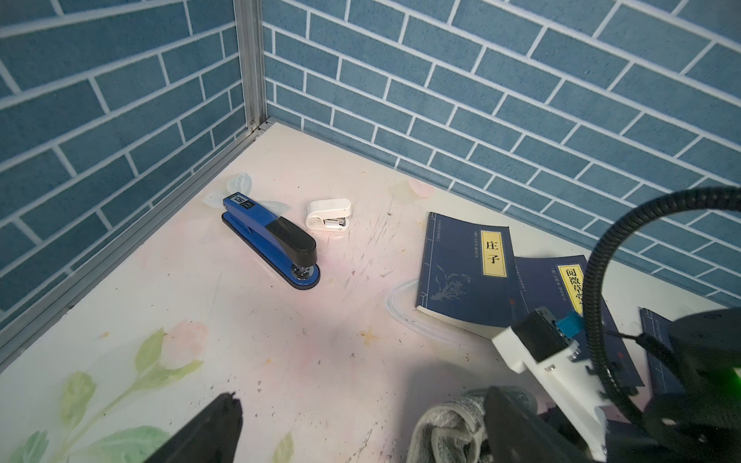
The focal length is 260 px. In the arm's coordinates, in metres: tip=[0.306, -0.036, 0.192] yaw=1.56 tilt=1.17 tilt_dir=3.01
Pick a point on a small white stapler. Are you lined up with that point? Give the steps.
Small white stapler: pixel (328, 215)
Where the gripper would land if lowered vertically: (308, 441)
Gap right in the image: about -0.006 m (measured parallel to the ground, though from here the point appears right of the landing spot)
Gap up in the image: about 0.240 m
Image right, in the arm's axes = (cos(yaw), sin(yaw)) = (cos(1.56), sin(1.56)) = (0.011, 1.000)
Image up, in the arm's axes = (-sin(yaw), cos(yaw)) = (-1.000, 0.011)
Move = gap right * image right + gap up * image up = -0.006 * (0.011, 1.000) + 0.240 * (-1.000, 0.011) = (-0.240, -0.003) m
Target = tip + move = (0.306, -0.036) + (-0.240, -0.003) = (0.066, -0.039) m
Length of the move = sqrt((-0.240)^2 + (-0.003)^2) = 0.240 m
Lined up (within 0.02 m)? 0.240 >= 0.02, so no
